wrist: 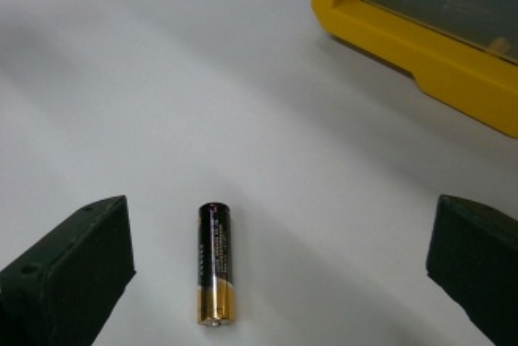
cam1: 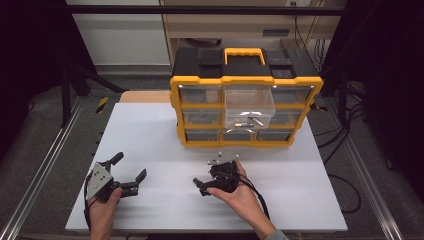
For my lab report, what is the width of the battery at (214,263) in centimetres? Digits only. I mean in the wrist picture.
1.3
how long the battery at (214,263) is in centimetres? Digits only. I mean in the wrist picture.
4.8
